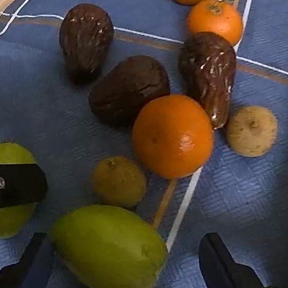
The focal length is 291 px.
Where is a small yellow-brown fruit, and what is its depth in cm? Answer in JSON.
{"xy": [119, 182], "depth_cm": 13.0}
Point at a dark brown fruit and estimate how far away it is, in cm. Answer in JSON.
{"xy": [128, 89], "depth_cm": 14.3}
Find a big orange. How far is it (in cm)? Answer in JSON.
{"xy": [172, 137], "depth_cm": 12.2}
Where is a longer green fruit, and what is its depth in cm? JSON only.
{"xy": [109, 250], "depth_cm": 10.8}
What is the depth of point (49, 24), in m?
0.213
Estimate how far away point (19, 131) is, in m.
0.177
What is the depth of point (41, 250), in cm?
10.0
